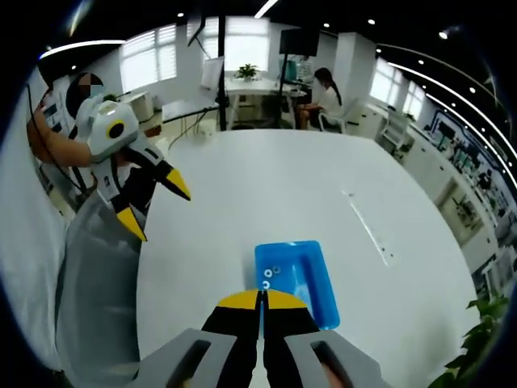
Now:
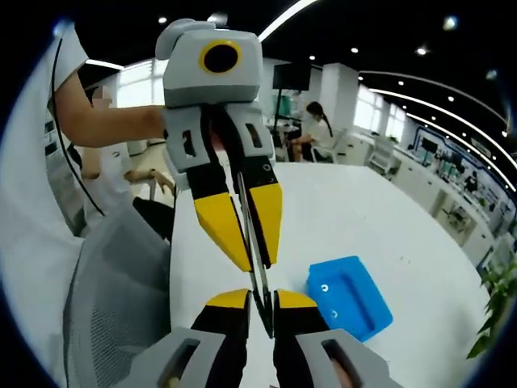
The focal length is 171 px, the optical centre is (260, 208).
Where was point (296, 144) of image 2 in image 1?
[304, 109]
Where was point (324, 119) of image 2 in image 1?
[333, 87]
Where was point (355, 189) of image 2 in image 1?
[350, 163]
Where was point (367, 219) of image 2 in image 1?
[354, 198]
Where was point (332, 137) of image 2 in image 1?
[341, 106]
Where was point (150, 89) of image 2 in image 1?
[155, 58]
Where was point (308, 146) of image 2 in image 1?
[316, 113]
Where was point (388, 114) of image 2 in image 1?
[407, 90]
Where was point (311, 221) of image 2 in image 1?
[285, 195]
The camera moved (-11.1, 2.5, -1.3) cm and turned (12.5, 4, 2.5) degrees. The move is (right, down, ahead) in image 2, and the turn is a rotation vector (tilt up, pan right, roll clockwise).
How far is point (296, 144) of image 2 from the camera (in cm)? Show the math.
In image 1: (304, 109)
Lens distortion: too large to triangulate
Depth by eye ≈ 210.1 cm
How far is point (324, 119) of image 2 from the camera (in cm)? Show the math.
In image 1: (333, 87)
Lens distortion: too large to triangulate
Depth by eye ≈ 183.5 cm
